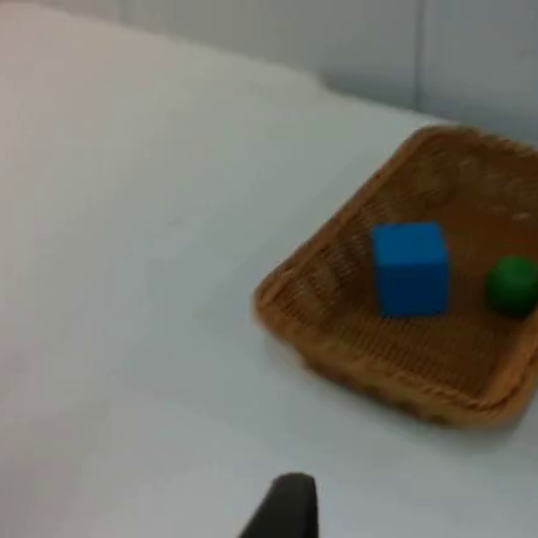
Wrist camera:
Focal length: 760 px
(1) From the camera's angle, does the green ball at (514,284) head right if it's pushed away from the blue cube at (410,267)?
a) no b) yes
Solution: b) yes
(2) Rotate the picture 90 degrees clockwise: which edge, top or bottom, is the blue cube at (410,267) now closer to?
a) top b) bottom
Solution: b) bottom
